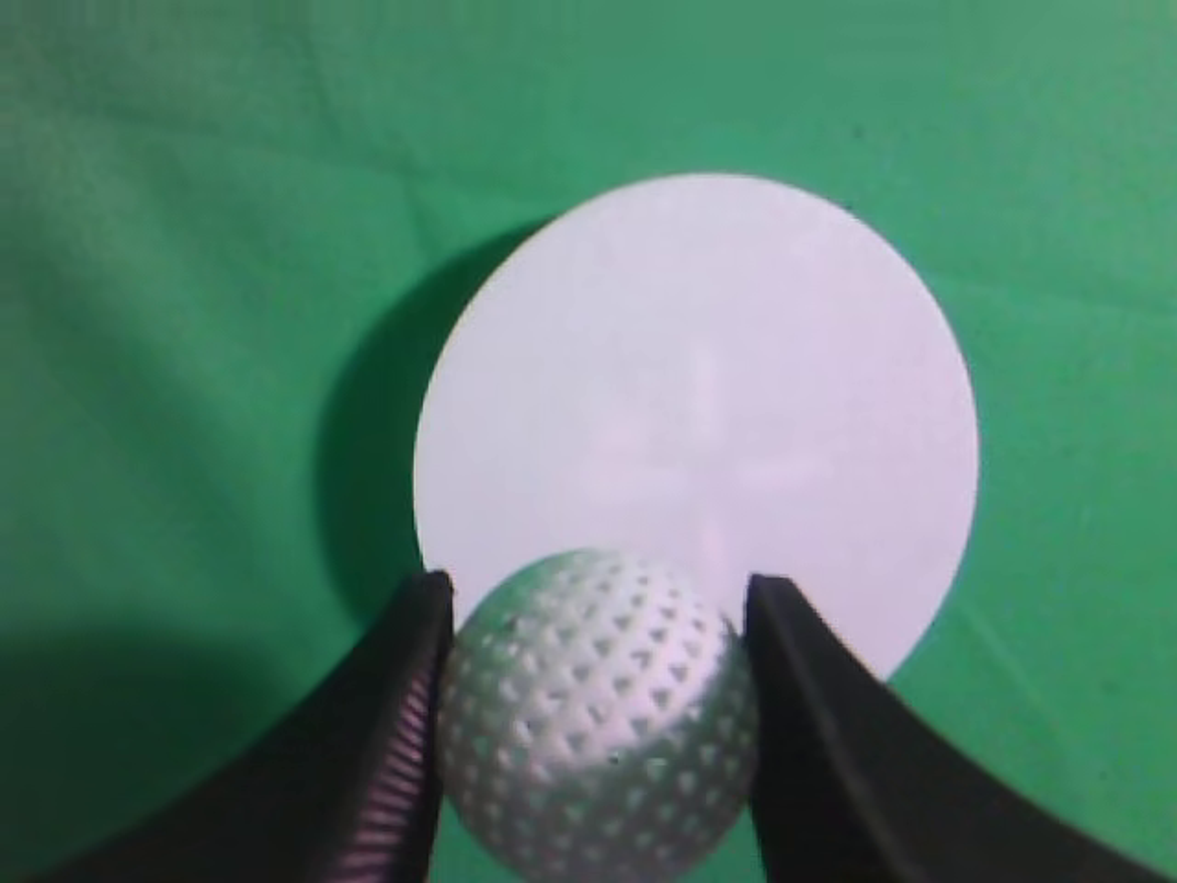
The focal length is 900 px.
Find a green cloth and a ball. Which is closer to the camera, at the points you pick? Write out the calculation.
Green cloth: pixel (166, 276), depth ≈ 19.0 cm
Ball: pixel (598, 712), depth ≈ 9.2 cm
Comparison: 9.2 < 19.0
Answer: ball
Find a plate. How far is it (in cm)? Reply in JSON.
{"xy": [736, 387], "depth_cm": 18.9}
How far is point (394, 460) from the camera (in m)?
0.193
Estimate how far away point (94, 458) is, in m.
0.191
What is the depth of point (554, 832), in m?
0.090
